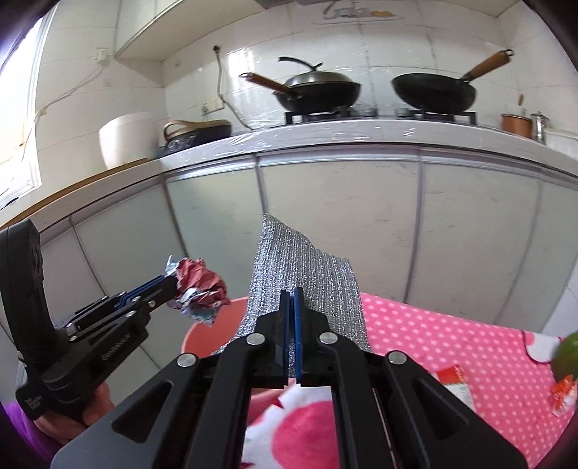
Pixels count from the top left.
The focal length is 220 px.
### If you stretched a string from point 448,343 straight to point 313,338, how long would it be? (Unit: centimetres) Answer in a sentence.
It comes to 29.8 centimeters.

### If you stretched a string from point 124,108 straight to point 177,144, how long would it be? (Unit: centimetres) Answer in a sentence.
It comes to 69.5 centimeters.

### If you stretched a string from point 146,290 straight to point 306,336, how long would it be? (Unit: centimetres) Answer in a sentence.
It comes to 13.6 centimeters.

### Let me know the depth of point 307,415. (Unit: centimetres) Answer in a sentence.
I'd estimate 20.3 centimeters.

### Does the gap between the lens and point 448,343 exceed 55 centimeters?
No.

